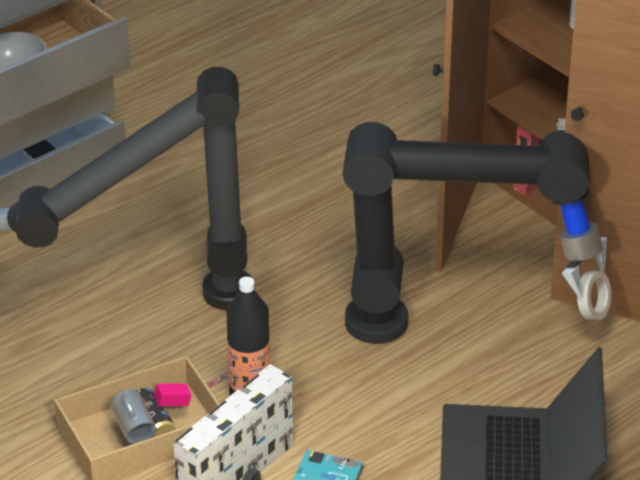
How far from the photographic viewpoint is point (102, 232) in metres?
5.004

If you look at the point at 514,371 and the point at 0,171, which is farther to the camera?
the point at 0,171

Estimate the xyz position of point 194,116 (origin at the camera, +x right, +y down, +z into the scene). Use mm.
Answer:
(-259, -255, 4456)

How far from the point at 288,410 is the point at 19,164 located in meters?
1.158

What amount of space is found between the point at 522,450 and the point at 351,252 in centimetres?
74.1

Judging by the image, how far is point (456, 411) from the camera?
4.518 metres

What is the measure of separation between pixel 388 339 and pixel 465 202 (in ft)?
1.624

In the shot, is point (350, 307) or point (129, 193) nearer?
point (350, 307)

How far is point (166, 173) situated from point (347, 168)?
0.872 meters

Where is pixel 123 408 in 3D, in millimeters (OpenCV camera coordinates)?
(-400, 343, 4385)

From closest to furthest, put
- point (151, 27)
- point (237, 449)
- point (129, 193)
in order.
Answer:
point (237, 449), point (129, 193), point (151, 27)

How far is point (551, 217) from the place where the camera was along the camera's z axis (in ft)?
16.514

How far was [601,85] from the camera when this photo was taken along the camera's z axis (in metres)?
4.419

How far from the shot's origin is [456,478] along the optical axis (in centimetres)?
436.6

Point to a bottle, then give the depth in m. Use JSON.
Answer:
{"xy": [247, 335], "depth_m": 4.416}

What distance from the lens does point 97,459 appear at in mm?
4324

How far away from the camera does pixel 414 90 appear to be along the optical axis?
17.873ft

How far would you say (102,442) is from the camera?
175.61 inches
